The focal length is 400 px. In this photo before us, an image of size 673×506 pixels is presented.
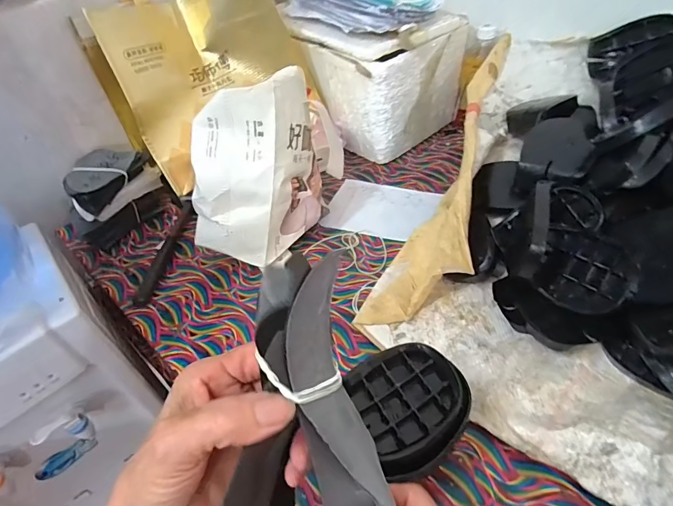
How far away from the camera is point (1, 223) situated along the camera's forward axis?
43.9 centimetres

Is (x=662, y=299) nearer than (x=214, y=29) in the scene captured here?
Yes

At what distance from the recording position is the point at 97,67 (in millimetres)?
644

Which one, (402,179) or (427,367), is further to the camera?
(402,179)

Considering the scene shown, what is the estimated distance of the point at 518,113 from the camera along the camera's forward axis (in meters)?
0.613

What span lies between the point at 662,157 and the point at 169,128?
701 millimetres

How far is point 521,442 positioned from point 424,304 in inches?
7.35

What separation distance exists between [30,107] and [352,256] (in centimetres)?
55.7

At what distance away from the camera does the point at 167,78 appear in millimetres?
663

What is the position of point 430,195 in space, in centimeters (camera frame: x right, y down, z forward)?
(15.9, -9.7, 67.6)

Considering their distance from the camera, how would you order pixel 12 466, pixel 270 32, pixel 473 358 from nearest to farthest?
pixel 473 358 → pixel 12 466 → pixel 270 32

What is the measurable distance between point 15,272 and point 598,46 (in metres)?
0.875

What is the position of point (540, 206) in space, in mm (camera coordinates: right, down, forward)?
(218, -50, 428)

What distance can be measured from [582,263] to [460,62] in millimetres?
499

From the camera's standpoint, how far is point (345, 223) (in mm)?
681

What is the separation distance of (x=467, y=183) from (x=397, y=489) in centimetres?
38.4

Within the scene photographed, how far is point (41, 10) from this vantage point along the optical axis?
1.998ft

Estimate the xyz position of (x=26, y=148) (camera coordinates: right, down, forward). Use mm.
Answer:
(-491, -164, 632)

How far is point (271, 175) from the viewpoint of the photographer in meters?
0.526

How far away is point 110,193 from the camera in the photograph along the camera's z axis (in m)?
0.641

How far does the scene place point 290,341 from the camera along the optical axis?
7.79 inches

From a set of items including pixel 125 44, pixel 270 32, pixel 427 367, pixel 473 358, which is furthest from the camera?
pixel 270 32
